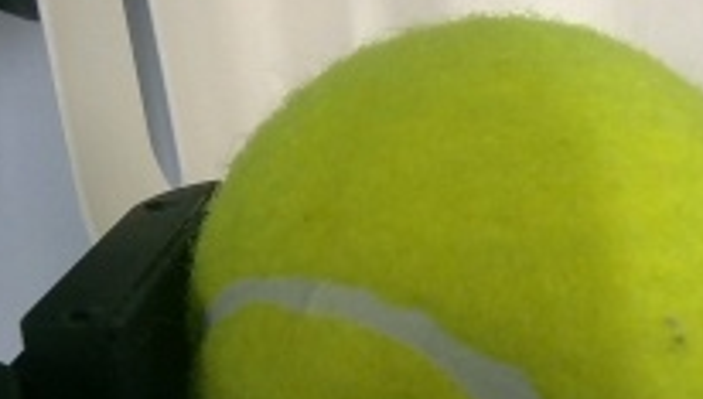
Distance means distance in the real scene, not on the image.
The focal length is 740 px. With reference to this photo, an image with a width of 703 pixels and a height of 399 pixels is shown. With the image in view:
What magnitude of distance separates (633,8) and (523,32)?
0.229 meters

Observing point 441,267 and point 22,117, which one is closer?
point 441,267

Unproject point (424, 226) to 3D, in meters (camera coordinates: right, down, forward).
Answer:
(0.007, 0.002, 0.066)

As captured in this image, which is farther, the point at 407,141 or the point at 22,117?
the point at 22,117

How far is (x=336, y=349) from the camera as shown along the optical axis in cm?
6.7

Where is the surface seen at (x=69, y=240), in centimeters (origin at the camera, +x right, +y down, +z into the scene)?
(-10.8, 1.6, 30.0)

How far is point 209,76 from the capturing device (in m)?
0.291

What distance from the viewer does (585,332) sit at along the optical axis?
0.062 metres

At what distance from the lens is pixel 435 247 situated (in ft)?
0.214

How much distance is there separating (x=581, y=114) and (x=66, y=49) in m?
0.112

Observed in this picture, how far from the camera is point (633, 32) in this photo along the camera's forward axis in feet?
0.921

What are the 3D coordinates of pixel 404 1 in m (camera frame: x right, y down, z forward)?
(0.022, -0.077, 0.295)

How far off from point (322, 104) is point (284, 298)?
0.022m

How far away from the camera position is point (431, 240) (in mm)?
65

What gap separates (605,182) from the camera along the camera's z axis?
0.219 ft

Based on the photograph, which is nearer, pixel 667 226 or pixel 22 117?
pixel 667 226

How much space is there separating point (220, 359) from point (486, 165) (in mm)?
33

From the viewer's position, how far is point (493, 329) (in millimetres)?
62

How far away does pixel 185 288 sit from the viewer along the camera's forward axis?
0.284 ft
